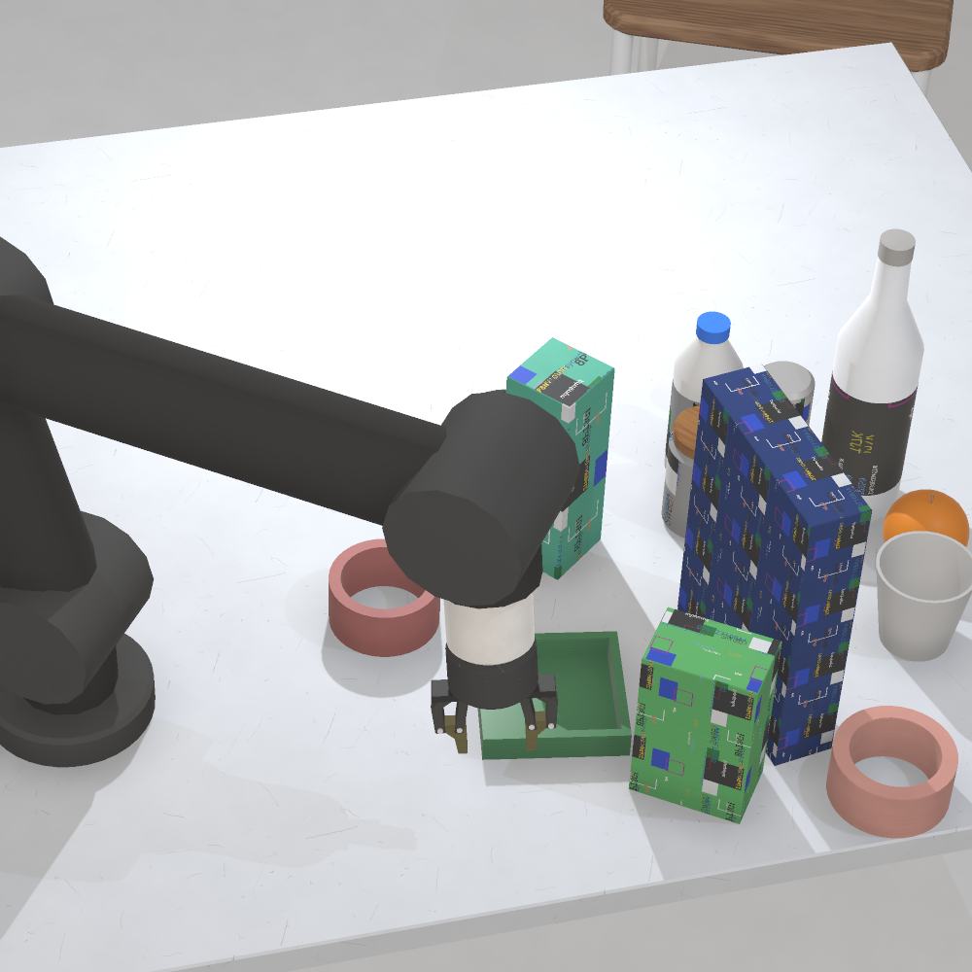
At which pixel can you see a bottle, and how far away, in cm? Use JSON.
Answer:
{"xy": [877, 381], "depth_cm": 248.7}

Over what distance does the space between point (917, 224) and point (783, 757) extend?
30.24 inches

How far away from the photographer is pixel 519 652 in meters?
2.148

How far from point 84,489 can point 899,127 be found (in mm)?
1004

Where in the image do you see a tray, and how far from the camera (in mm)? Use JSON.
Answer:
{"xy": [580, 703], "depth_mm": 2431}

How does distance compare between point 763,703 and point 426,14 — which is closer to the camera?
point 763,703

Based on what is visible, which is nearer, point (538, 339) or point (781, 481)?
point (781, 481)

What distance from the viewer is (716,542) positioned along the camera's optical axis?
2385 mm

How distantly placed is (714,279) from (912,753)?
0.652 meters

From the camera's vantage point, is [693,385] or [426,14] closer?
[693,385]

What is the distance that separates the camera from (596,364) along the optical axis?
2446 millimetres

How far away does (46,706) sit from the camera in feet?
7.727

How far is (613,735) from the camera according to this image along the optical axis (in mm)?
2375

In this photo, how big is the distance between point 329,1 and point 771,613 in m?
2.349

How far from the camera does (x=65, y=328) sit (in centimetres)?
212.4

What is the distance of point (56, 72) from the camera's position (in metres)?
4.288

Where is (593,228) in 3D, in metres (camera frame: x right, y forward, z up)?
(0.109, 2.917, 0.261)

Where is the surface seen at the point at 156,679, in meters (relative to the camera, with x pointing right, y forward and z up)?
(-0.280, 2.439, -0.165)

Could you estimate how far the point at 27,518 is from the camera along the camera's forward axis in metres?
2.229
